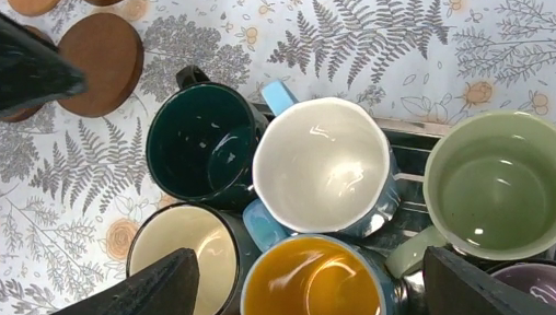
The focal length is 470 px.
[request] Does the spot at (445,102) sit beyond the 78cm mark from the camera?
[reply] No.
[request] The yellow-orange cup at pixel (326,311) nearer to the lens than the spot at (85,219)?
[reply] Yes.
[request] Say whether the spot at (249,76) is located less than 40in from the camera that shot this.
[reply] Yes.
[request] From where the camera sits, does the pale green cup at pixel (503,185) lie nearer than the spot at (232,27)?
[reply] Yes.
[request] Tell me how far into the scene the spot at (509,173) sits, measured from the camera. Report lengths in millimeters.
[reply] The depth is 334mm.
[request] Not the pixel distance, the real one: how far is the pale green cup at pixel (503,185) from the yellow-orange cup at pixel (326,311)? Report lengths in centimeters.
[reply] It comes to 15.8cm.
